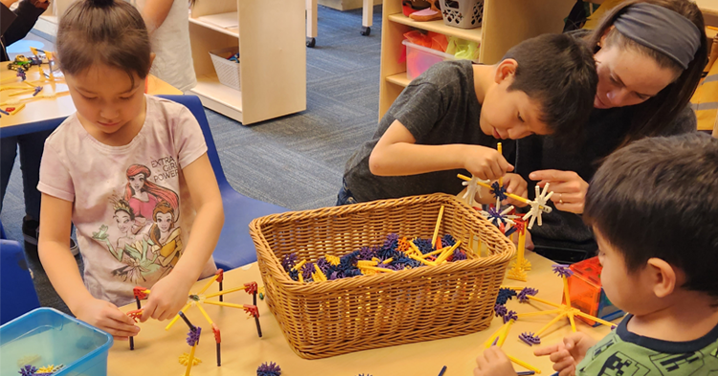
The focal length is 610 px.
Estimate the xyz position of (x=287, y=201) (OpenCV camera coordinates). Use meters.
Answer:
(-0.33, 0.06, 2.78)

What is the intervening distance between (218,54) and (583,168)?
9.59ft

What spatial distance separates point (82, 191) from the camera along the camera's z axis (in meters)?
1.11

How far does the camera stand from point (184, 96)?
165 cm

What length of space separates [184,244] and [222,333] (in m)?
0.32

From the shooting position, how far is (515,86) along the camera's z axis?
1.14 metres

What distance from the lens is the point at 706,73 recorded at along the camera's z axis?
7.11ft

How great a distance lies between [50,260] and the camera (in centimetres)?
104

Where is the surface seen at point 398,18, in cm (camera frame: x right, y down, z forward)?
(20, -84, 299)

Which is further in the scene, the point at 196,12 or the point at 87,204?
the point at 196,12

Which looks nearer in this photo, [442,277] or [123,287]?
[442,277]

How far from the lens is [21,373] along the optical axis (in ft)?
2.53

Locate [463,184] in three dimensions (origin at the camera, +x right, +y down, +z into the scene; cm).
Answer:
(20, -1, 116)

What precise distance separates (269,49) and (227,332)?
2.69m

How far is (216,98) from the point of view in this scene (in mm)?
3658

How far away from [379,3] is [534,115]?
5178 millimetres

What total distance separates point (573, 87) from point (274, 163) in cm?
221

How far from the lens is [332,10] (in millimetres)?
6078

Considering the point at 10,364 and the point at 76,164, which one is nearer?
the point at 10,364

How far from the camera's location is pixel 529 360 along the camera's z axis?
95 centimetres

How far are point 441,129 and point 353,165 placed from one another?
240 millimetres

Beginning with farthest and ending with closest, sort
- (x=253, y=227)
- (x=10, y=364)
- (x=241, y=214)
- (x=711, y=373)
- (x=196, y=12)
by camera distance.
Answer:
(x=196, y=12) > (x=241, y=214) > (x=253, y=227) > (x=10, y=364) > (x=711, y=373)

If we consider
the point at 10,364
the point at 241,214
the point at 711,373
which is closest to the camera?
the point at 711,373
